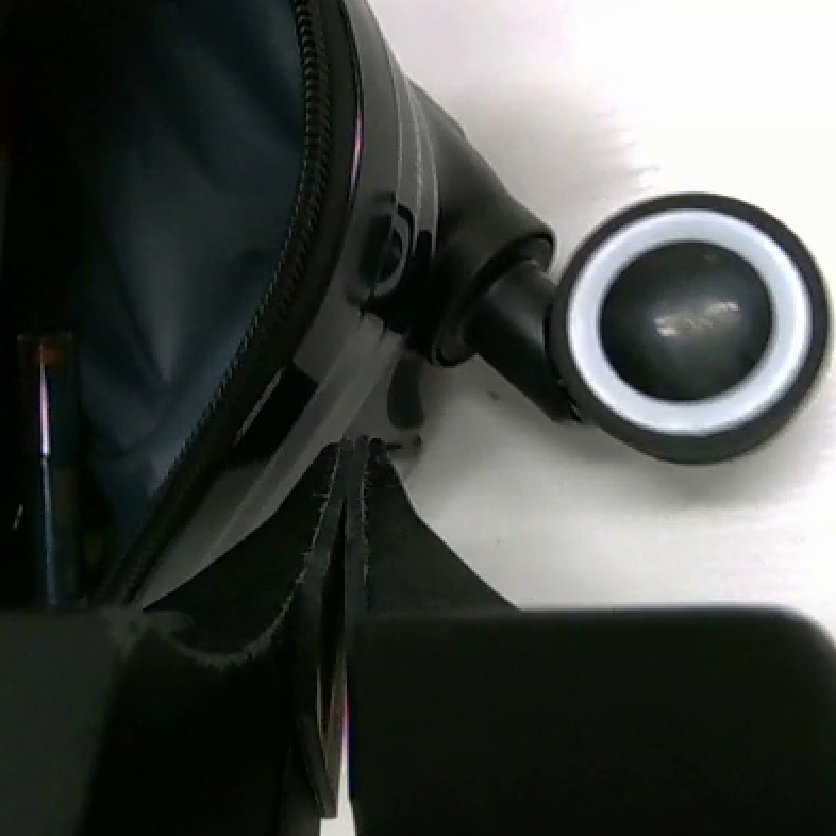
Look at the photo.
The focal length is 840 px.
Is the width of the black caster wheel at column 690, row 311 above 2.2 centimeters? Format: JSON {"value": true}
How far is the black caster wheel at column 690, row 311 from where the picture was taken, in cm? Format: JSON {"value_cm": 16.0}
